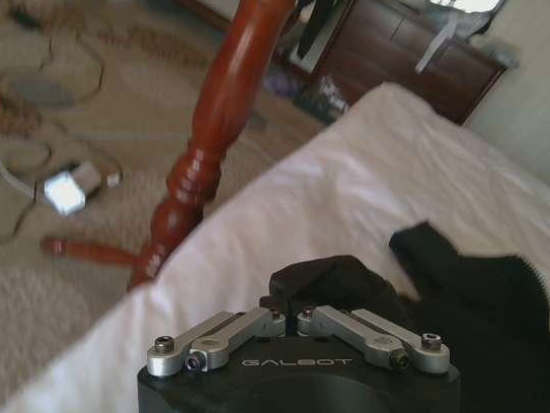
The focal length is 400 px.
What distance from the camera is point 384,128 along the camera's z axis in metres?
1.08

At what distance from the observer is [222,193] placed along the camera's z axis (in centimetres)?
162.4

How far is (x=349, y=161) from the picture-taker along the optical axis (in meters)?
0.77

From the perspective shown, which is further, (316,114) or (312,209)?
(316,114)

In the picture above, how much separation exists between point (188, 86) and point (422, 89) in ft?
5.50

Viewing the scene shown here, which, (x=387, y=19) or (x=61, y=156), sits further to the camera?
(x=387, y=19)

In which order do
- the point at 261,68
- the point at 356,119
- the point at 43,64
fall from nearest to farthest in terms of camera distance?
the point at 261,68 < the point at 356,119 < the point at 43,64

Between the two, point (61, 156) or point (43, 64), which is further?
point (43, 64)

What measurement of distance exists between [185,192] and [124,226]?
0.57 metres

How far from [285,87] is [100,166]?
72.33 inches

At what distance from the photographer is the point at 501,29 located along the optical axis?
9.924 feet

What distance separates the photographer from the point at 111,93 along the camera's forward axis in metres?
1.86

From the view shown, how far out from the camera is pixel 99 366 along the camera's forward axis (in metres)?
0.27

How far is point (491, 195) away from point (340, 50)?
2.28m

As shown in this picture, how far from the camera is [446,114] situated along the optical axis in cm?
291.5

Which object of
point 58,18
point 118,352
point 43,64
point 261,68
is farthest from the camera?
point 58,18

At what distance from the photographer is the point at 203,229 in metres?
0.45

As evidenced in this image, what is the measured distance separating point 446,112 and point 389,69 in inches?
20.16

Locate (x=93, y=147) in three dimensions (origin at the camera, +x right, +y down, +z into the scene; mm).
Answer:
(-685, -222, 1487)

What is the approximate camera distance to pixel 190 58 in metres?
2.73

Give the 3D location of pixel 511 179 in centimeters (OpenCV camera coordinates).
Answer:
(78.7, -9.1, 135.0)

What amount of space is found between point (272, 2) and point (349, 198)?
32.6 centimetres

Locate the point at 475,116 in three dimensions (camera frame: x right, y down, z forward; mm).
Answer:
(1632, -734, 3295)
